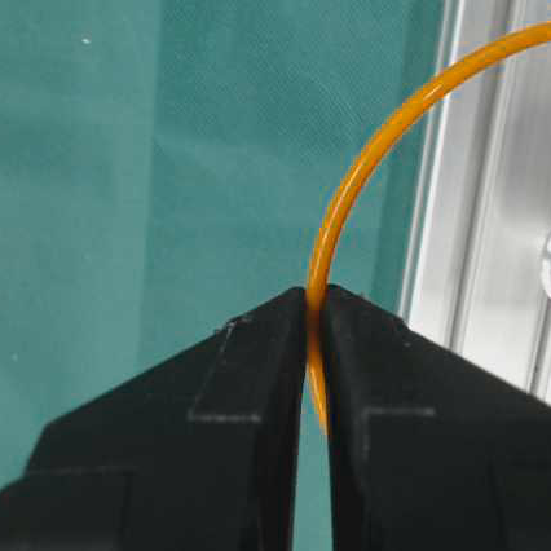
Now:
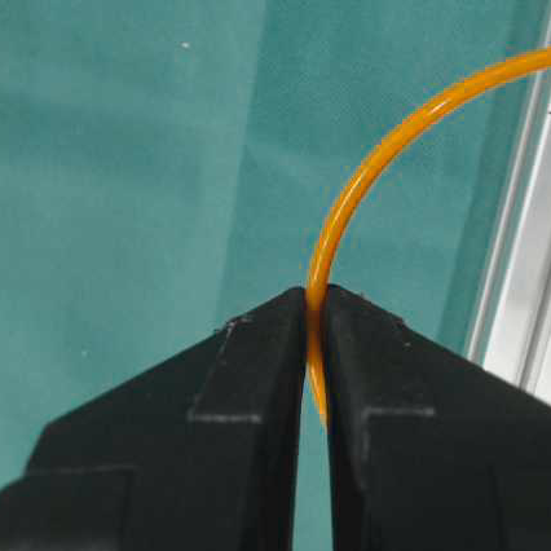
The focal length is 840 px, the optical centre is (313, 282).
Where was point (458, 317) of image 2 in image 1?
[385, 296]
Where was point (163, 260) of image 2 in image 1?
[84, 258]
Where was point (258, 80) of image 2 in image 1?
[161, 71]
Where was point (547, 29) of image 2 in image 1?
out of view
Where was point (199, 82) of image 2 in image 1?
[103, 76]
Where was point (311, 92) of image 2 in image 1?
[215, 79]
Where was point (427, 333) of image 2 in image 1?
hidden
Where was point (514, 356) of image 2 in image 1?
[436, 332]
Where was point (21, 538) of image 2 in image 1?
on the gripper
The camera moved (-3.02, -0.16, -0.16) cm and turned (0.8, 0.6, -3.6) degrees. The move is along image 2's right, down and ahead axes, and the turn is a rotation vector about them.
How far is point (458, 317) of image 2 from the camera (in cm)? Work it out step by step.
Same point in image 1: (385, 296)
Lens distortion: small
Without the rotation = (385, 296) rotated by (-0.8, -0.6, 3.6) degrees = (375, 312)
Shift in x = 375 - 458 = -83 px
Pixels from centre = 375 - 313 = 62 px
Depth = (focal length × move right - pixels from centre × move ahead) / shift = (840 × (-3.02) - 62 × (-0.16)) / (-83) = (-2536.8 - (-9.92)) / (-83) = -2526.88 / (-83) = 30.4 cm
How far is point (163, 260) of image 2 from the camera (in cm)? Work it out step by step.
Same point in image 1: (84, 258)
Lens distortion: small
Without the rotation = (84, 258) rotated by (-0.8, -0.6, 3.6) degrees = (76, 255)
Shift in x = 76 - 163 = -87 px
Pixels from centre = 76 - 313 = -237 px
Depth = (focal length × move right - pixels from centre × move ahead) / shift = (840 × (-3.02) - (-237) × (-0.16)) / (-87) = (-2536.8 - 37.92) / (-87) = -2574.72 / (-87) = 29.6 cm
